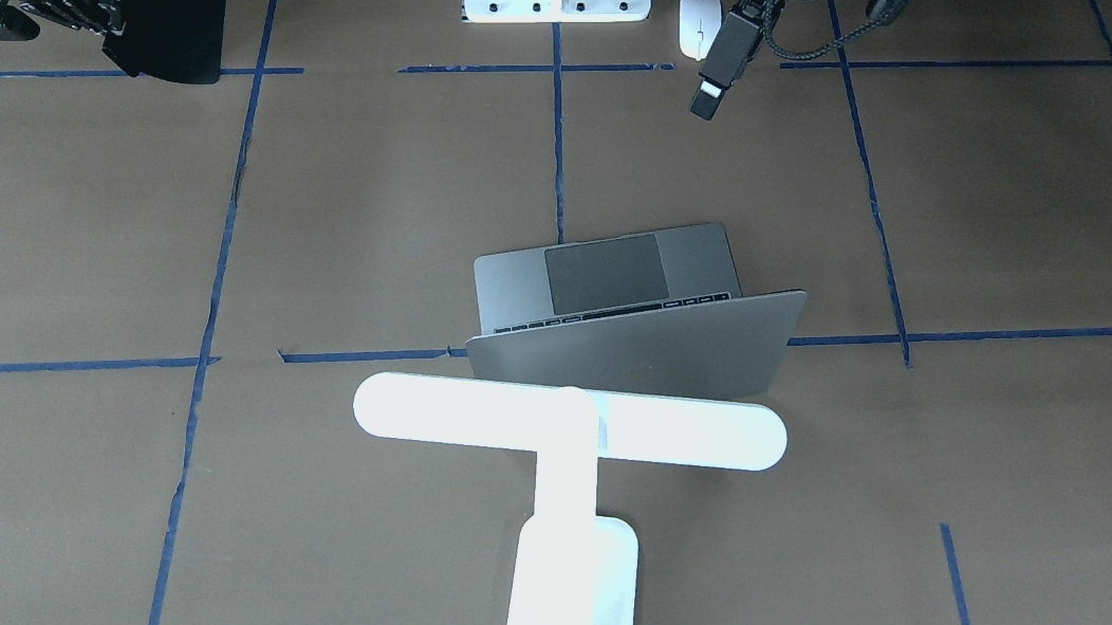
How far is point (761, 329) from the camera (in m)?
0.680
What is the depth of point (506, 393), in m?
0.468
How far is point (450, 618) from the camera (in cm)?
72.1
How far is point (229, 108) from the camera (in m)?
0.952
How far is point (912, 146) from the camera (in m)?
0.970
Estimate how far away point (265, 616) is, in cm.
71.4
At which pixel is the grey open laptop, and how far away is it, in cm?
(672, 317), 64.1 cm
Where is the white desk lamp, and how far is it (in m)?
(575, 575), 0.417 m
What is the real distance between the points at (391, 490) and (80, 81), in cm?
69.8
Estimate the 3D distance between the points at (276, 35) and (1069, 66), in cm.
111.0
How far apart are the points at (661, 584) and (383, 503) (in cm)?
29.8
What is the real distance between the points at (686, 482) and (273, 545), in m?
0.428
